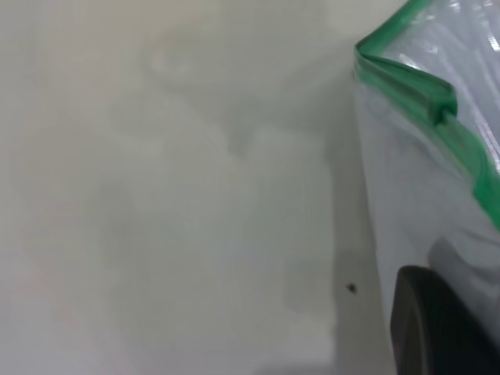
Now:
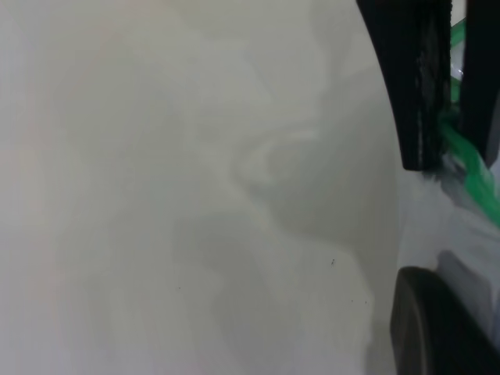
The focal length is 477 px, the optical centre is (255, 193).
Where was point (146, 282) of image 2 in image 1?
[44, 180]
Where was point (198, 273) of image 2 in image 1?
[99, 169]
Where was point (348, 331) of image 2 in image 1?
[246, 209]
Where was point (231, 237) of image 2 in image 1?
[133, 134]
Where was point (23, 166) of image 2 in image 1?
out of view
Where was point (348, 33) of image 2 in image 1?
out of view
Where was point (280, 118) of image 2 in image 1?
[180, 20]
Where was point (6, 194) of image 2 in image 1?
out of view
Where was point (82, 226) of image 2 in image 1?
out of view
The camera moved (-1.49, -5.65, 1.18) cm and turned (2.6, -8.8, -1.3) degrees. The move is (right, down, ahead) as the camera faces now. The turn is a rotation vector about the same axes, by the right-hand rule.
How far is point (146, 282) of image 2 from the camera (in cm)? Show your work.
Match in image 1: (44, 180)
Lens distortion: small
With the camera's turn undone = (44, 180) rotated by (-2.6, 8.8, 1.3) degrees = (127, 198)
Disparity in y = 198 - 282 = -84 px
Pixels from centre = 198 - 193 = 5 px
Depth = (focal length * move down - pixels from centre * move ahead) / disparity = (477 * (-5.65) - 5 * 1.18) / (-84) = (-2695.05 - 5.9) / (-84) = -2700.95 / (-84) = 32.2 cm
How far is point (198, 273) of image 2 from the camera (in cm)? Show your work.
Match in image 1: (99, 169)
Lens distortion: small
With the camera's turn undone = (99, 169) rotated by (-2.6, 8.8, 1.3) degrees = (177, 189)
Disparity in y = 189 - 273 = -84 px
Pixels from centre = 189 - 193 = -4 px
Depth = (focal length * move down - pixels from centre * move ahead) / disparity = (477 * (-5.65) - (-4) * 1.18) / (-84) = (-2695.05 - (-4.72)) / (-84) = -2690.33 / (-84) = 32.0 cm
